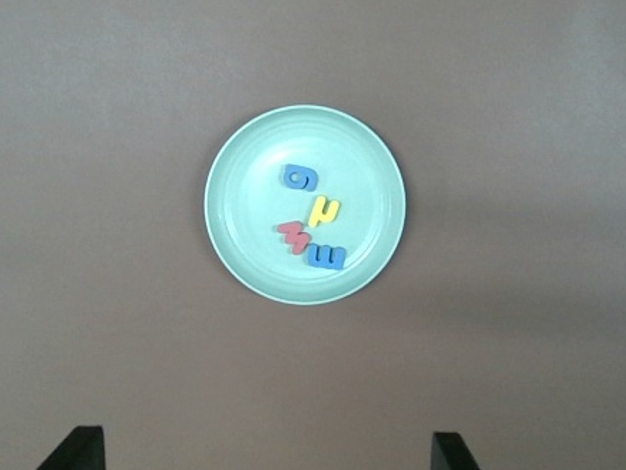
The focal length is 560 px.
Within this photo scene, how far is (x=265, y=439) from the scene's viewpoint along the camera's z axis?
0.62 m

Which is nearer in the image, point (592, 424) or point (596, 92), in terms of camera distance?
point (596, 92)

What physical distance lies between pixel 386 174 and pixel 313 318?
173mm

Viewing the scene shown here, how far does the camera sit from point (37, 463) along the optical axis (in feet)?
2.07

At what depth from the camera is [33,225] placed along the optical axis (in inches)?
22.87

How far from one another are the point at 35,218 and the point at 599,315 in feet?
2.01

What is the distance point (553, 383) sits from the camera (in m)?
0.61

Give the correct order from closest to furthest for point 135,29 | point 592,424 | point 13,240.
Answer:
point 135,29 < point 13,240 < point 592,424

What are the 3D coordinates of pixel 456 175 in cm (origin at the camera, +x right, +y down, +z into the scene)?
(14.6, -6.1, 57.2)

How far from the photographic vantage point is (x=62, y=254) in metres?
0.59

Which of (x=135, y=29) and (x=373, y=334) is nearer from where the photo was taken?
(x=135, y=29)

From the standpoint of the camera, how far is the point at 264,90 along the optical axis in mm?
557

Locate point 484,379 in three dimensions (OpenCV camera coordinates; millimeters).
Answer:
(190, 160, 612)

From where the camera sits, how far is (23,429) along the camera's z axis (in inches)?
24.53

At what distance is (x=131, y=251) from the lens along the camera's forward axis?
58.7 cm

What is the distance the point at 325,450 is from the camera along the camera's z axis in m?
0.63

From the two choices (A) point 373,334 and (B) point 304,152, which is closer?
(B) point 304,152

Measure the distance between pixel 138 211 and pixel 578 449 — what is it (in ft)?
1.83

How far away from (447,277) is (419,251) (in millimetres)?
42

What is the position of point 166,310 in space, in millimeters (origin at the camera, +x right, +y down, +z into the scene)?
(-159, 82, 598)

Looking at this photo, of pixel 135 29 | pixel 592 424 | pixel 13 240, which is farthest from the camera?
pixel 592 424

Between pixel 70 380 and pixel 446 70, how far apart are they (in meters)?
0.52

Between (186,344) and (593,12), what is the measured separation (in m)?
0.54
